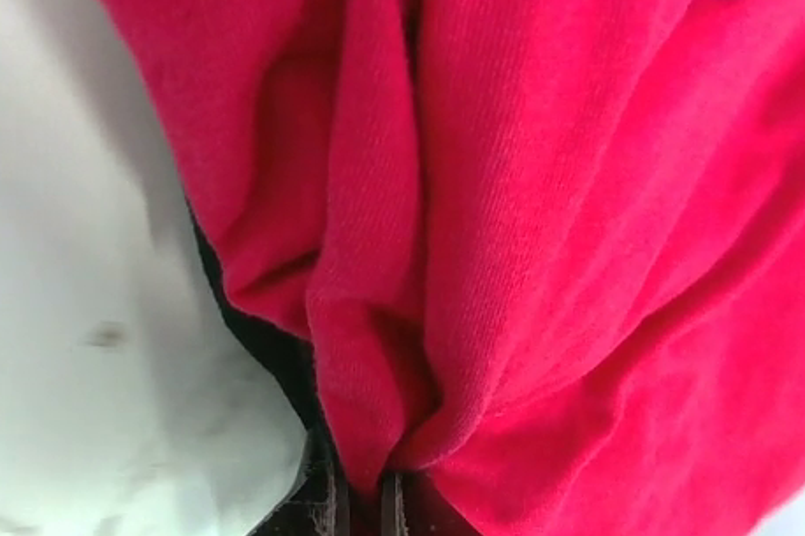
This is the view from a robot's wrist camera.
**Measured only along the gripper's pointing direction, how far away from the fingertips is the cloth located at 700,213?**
The forward offset of the cloth located at 700,213 from the gripper's fingertips along the tool axis is 2.1 in.

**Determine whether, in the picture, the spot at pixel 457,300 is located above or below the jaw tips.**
The spot at pixel 457,300 appears above the jaw tips in the picture.

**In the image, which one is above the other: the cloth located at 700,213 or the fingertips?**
The cloth located at 700,213 appears above the fingertips in the image.

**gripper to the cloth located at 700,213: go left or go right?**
The cloth located at 700,213 is positioned to the gripper's right.

